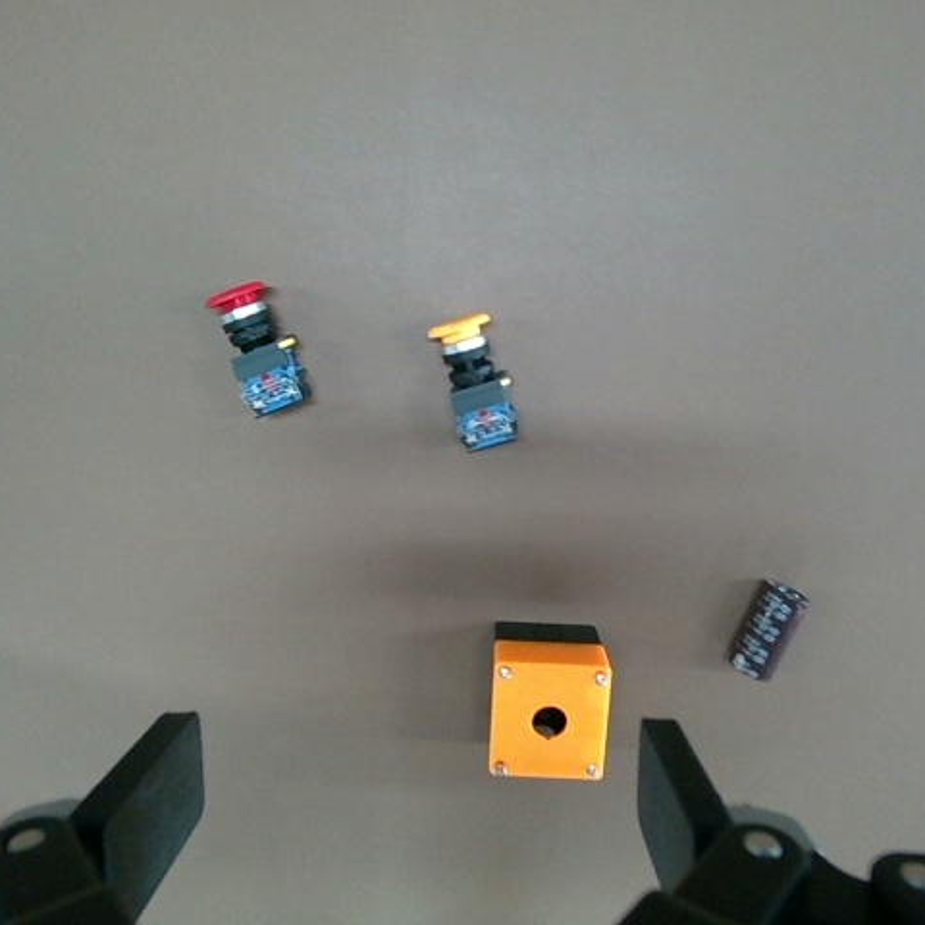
With 70 centimeters more along my pointing direction, would I still be short of the orange box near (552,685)? Reply YES or NO.
NO
what sideways move puts the gripper in line with the orange box?
6.0 centimeters right
